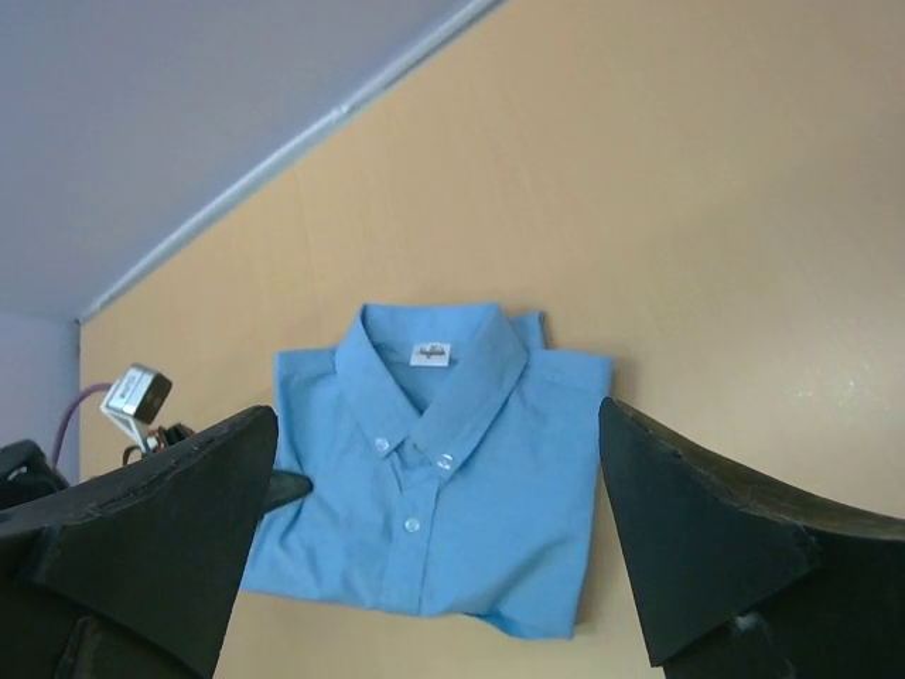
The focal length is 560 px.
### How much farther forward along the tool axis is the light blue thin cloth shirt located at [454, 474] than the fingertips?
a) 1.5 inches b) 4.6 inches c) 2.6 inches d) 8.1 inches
b) 4.6 inches

